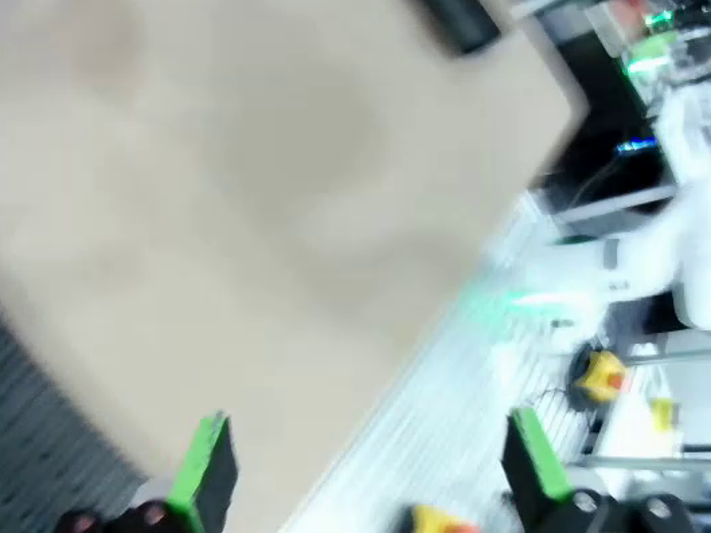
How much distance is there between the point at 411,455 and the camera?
0.661 m

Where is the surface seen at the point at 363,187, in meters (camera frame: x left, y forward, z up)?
(-0.008, 0.495, 0.081)

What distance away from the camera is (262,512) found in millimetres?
368

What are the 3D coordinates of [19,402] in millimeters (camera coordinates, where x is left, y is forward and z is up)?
(225, 262, -87)

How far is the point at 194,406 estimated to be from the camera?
356 millimetres

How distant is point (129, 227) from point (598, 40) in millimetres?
1677

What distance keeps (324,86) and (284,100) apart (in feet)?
0.179

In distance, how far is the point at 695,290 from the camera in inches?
23.17

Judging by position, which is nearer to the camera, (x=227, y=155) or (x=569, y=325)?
(x=227, y=155)

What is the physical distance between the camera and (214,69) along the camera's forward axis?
1.371 ft

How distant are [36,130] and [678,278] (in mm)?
852

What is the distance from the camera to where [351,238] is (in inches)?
18.76

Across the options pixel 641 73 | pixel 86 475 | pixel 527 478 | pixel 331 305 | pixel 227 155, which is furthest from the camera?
pixel 641 73

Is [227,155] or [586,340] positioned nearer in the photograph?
[227,155]

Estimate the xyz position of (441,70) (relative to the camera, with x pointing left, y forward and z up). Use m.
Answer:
(-0.112, 0.606, 0.262)

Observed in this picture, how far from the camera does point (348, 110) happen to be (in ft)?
1.647

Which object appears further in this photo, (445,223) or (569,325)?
(569,325)

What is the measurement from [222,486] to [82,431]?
0.219 m

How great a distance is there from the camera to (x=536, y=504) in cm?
10.8

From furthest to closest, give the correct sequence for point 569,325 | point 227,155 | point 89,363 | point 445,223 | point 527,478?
point 569,325
point 445,223
point 227,155
point 89,363
point 527,478

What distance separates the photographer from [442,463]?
0.690m

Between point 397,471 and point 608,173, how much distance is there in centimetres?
199.4

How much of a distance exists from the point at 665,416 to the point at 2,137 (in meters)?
1.440
